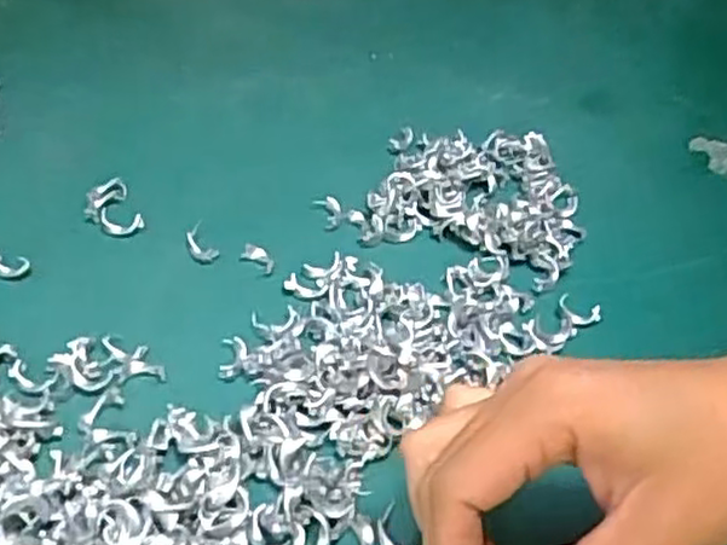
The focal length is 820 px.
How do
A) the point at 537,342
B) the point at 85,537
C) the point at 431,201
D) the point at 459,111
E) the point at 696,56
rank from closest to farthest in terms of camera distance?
the point at 85,537 < the point at 537,342 < the point at 431,201 < the point at 459,111 < the point at 696,56

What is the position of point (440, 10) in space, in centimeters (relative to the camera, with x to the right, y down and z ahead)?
(5.4, -18.3, 56.0)

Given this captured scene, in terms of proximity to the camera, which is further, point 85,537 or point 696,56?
point 696,56

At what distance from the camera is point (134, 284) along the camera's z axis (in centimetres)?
37.9

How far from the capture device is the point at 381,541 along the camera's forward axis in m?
0.29

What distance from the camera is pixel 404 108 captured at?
488 millimetres

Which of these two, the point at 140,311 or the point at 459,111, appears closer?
the point at 140,311

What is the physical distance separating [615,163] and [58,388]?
0.31 meters

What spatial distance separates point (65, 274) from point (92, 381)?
0.07 m

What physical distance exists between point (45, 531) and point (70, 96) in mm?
269

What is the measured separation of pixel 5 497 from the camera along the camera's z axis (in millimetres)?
297

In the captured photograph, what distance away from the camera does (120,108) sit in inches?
18.71

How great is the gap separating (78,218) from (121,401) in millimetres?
112

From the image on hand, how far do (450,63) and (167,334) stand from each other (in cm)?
26.7

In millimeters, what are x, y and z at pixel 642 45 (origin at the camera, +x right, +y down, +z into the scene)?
(192, -156, 543)

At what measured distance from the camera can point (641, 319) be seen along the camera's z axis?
37.1 cm

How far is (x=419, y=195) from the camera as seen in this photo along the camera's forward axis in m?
0.41

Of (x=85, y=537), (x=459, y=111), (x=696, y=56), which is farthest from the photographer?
(x=696, y=56)

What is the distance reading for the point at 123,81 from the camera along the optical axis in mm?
484

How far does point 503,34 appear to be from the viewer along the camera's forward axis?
21.34 inches

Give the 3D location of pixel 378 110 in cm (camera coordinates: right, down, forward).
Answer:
(0.9, -9.7, 48.7)

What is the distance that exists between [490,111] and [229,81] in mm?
158

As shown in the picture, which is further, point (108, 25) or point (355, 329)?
point (108, 25)
